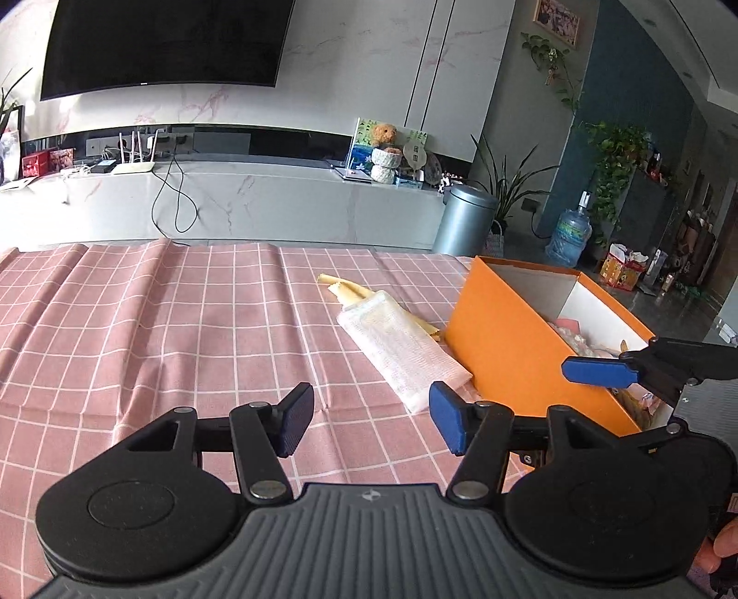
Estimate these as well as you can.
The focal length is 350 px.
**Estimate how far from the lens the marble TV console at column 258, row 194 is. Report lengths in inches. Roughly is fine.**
55 inches.

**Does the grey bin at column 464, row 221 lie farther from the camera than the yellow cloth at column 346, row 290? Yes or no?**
Yes.

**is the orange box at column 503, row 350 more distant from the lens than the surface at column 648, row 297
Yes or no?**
No.

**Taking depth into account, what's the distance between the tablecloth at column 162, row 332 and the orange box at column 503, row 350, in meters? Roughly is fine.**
0.36 meters.

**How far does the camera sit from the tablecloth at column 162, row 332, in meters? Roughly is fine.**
0.32 meters.

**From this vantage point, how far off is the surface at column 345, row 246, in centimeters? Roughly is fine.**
167 centimeters.

